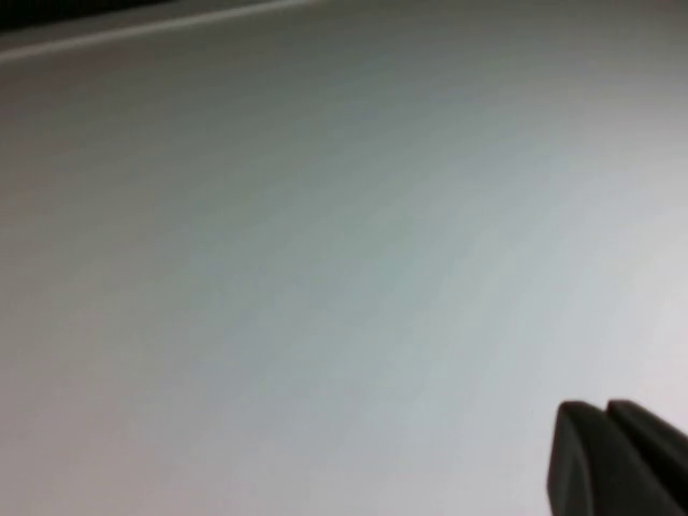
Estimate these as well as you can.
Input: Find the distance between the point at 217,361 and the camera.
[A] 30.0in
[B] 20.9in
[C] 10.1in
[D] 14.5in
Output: D
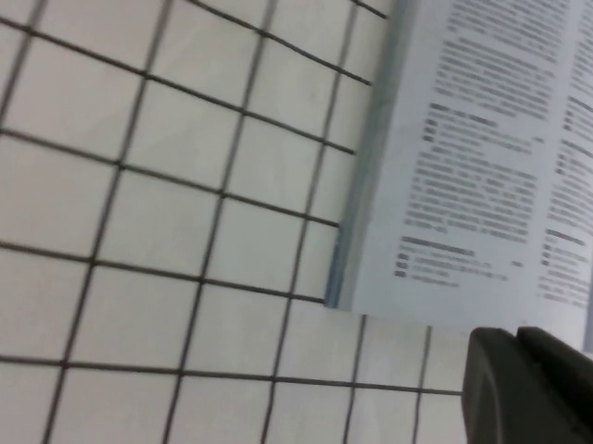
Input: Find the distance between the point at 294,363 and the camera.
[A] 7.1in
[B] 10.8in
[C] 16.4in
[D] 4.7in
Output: B
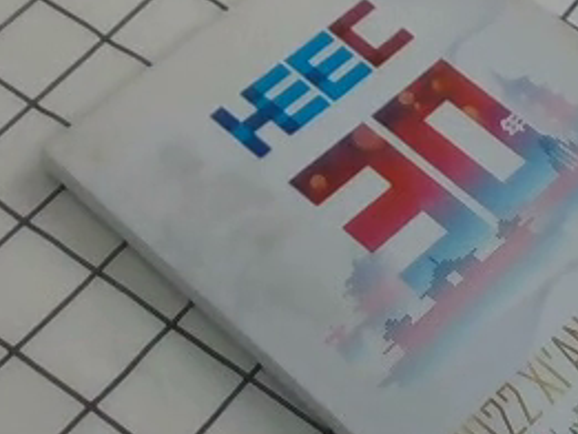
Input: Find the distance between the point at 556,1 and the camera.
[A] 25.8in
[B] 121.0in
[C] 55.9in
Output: A
